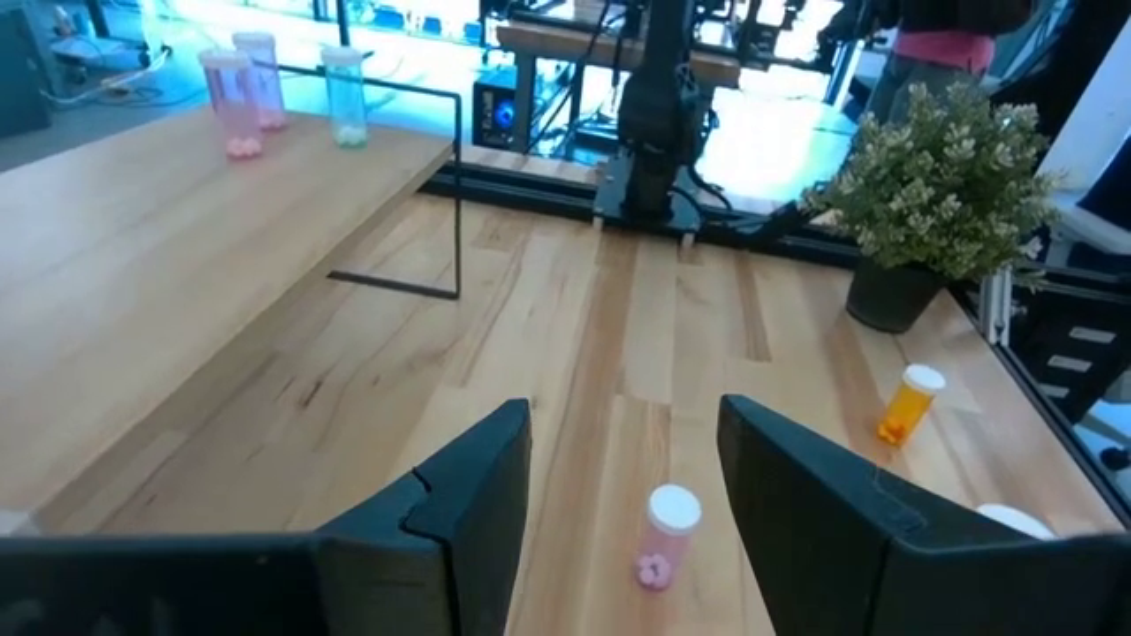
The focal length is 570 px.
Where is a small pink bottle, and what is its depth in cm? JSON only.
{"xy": [674, 504], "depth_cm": 28.9}
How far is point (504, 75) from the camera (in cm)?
267.6
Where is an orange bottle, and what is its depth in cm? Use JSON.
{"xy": [921, 386], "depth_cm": 40.6}
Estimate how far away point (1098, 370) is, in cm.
67.6
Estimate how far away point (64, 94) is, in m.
3.08
